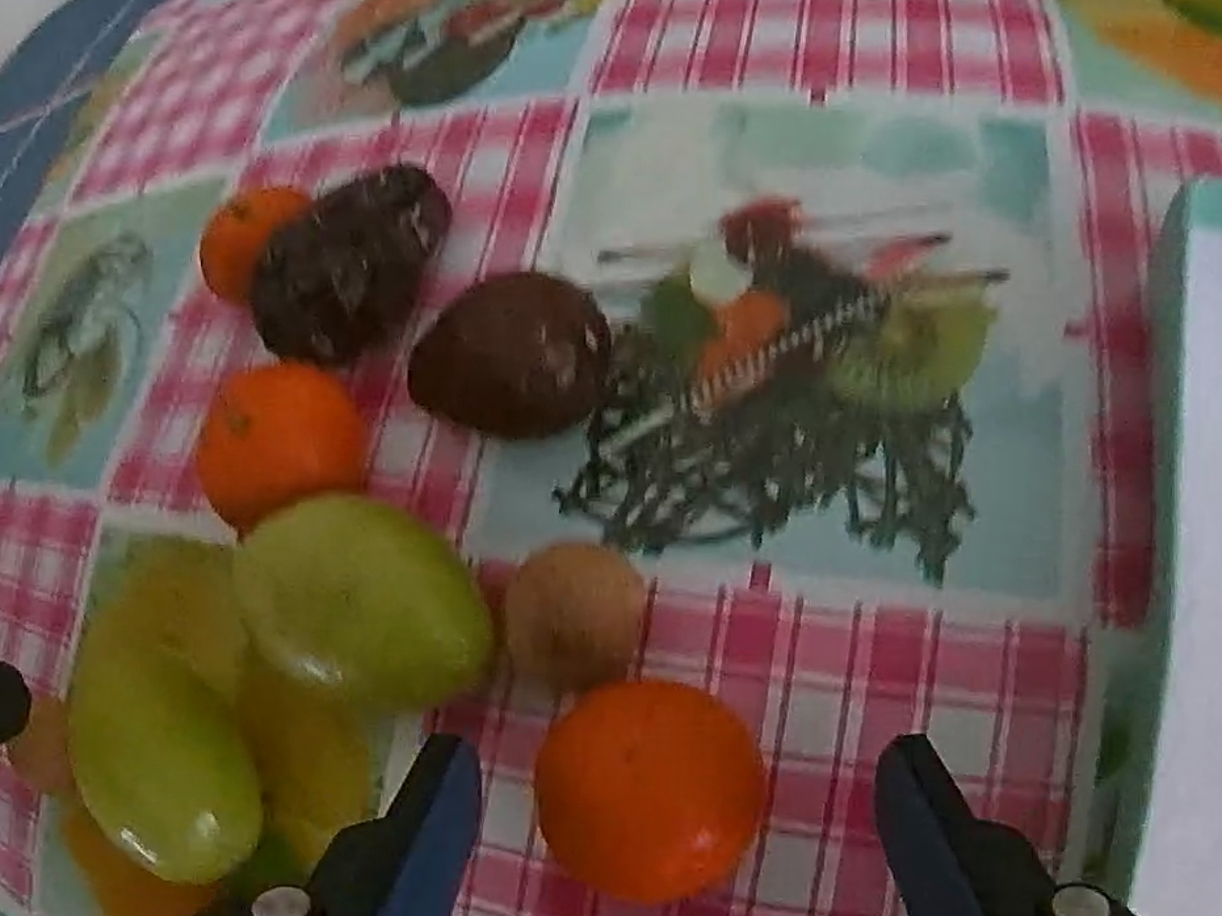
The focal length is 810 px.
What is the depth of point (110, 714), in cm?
13.2
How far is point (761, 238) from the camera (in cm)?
16.8
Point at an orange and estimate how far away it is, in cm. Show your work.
Pixel: (649, 776)
Opposite edges: (534, 791), (765, 791)
Span in pixels = 765 − 534 = 231 px
Real span ≈ 3.5 cm
Depth = focal length × real span ÷ span in pixels = 810 × 3.5 ÷ 231 = 12.3 cm
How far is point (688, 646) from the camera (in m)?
0.146
